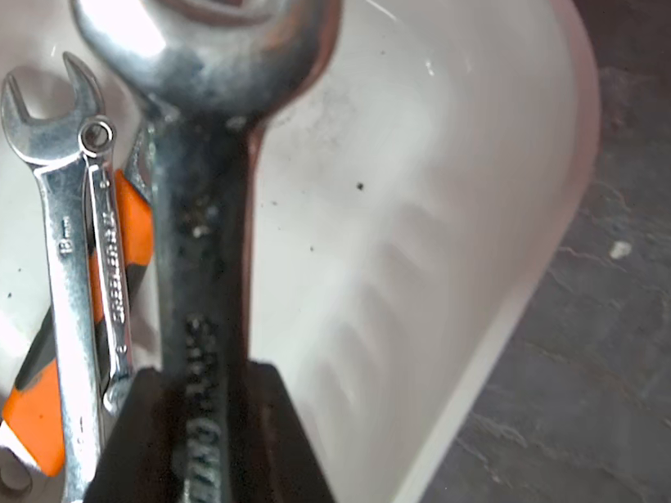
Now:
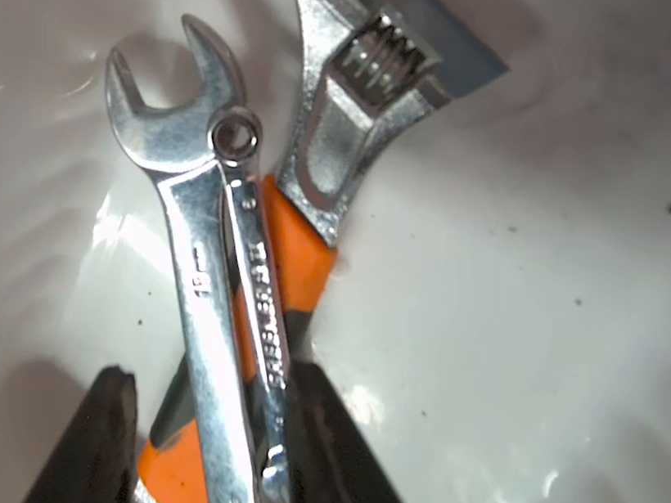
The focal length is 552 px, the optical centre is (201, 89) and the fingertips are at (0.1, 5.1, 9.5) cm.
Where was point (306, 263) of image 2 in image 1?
[143, 229]
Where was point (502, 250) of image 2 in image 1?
[268, 217]
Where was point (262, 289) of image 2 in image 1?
[111, 248]
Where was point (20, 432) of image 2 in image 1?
out of view
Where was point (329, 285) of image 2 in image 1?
[158, 245]
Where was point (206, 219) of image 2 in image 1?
[72, 198]
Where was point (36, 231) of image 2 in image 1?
out of view
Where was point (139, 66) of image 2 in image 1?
[26, 89]
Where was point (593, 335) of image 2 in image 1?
[319, 269]
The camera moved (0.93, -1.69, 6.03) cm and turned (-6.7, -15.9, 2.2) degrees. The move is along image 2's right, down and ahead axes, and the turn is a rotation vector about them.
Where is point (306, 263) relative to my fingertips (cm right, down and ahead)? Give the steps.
Same point in image 1: (143, 229)
Lens distortion: small
With the camera's turn undone = (143, 229) rotated by (6.7, 15.9, -2.2) degrees = (301, 162)
Shift in y = 162 - 263 = -101 px
Pixels from centre = 162 - 89 = 73 px
Depth = (focal length * move down - pixels from centre * move ahead) / shift = (552 * (-1.69) - 73 * 6.03) / (-101) = (-932.88 - 440.19) / (-101) = -1373.07 / (-101) = 13.6 cm
Right of the camera ~ 2.6 cm
Down from the camera ~ 4.0 cm
From the fingertips = (right, down, depth) - fingertips = (2.6, 4.0, 13.6) - (0.1, 5.1, 9.5) = (2.5, -1.1, 4.1) cm
Would the fingertips close on that exact spot? no
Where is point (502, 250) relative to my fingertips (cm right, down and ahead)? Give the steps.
Same point in image 1: (268, 217)
Lens distortion: small
With the camera's turn undone = (268, 217) rotated by (6.7, 15.9, -2.2) degrees = (434, 151)
Shift in y = 151 - 250 = -99 px
Pixels from centre = 151 - 89 = 62 px
Depth = (focal length * move down - pixels from centre * move ahead) / shift = (552 * (-1.69) - 62 * 6.03) / (-99) = (-932.88 - 373.86) / (-99) = -1306.74 / (-99) = 13.2 cm
Right of the camera ~ 7.2 cm
Down from the camera ~ 3.6 cm
From the fingertips = (right, down, depth) - fingertips = (7.2, 3.6, 13.2) - (0.1, 5.1, 9.5) = (7.1, -1.5, 3.7) cm
Would the fingertips close on that exact spot? no
